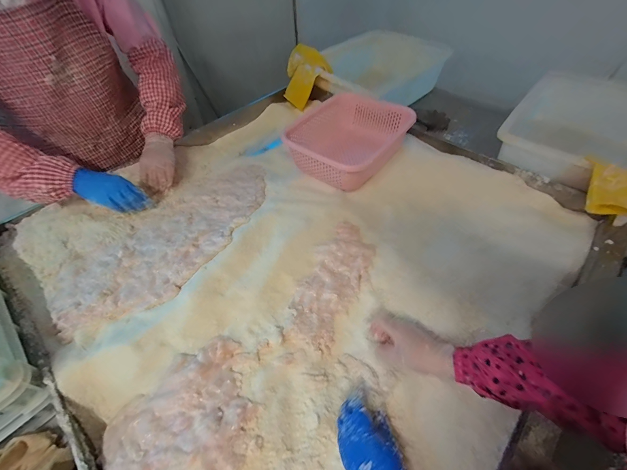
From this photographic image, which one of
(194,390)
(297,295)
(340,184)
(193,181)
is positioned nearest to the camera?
(194,390)

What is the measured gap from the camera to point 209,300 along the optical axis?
51.2 cm

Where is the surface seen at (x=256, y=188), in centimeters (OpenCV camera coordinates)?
(-14.6, -11.9, 72.3)

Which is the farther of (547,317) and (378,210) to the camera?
(378,210)

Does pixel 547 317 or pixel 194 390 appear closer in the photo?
pixel 194 390

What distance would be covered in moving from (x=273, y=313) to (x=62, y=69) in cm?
73.7

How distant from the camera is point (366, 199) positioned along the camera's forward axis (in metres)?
0.752

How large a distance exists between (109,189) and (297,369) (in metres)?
0.563

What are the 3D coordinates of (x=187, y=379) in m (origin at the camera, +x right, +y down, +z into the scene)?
(-0.198, 0.226, 0.443)

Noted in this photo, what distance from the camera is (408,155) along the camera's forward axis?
2.674ft

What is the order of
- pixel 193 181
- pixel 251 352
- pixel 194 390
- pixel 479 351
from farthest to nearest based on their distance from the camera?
pixel 193 181 → pixel 251 352 → pixel 194 390 → pixel 479 351

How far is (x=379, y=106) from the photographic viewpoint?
0.853m

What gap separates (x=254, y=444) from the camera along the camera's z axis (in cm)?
40.8

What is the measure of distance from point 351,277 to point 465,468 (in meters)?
0.327

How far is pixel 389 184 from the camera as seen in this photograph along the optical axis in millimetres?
788

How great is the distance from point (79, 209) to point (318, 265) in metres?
0.592

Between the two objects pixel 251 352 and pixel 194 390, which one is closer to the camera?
pixel 194 390

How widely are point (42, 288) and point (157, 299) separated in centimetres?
25.4

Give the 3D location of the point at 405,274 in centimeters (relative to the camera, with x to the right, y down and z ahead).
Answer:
(19.1, 8.2, 58.5)

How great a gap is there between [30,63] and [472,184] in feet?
3.508

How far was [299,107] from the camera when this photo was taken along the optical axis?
42.56 inches

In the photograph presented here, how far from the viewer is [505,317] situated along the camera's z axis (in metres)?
0.511

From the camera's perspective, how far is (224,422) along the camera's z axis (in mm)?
410
